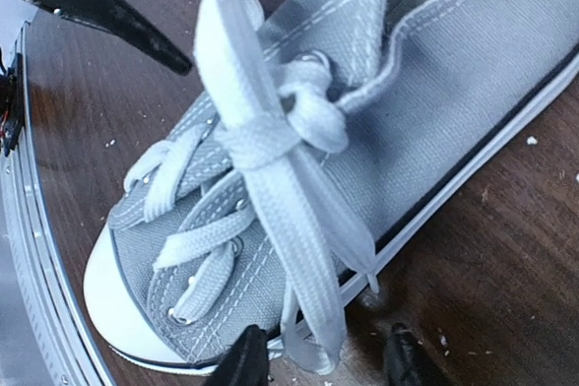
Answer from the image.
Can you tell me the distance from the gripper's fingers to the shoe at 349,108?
~7.0 cm
